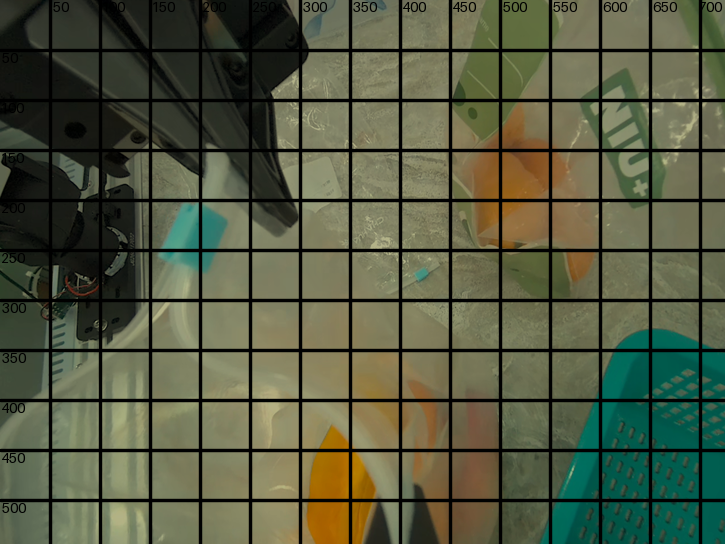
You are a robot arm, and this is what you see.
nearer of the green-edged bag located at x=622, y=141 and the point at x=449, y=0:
the green-edged bag located at x=622, y=141
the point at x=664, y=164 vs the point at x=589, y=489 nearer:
the point at x=664, y=164
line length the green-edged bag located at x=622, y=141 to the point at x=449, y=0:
48 cm
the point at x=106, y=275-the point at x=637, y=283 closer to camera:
the point at x=637, y=283
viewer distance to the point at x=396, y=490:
7 cm
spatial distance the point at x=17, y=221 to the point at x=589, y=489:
58 cm
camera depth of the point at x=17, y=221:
41 cm
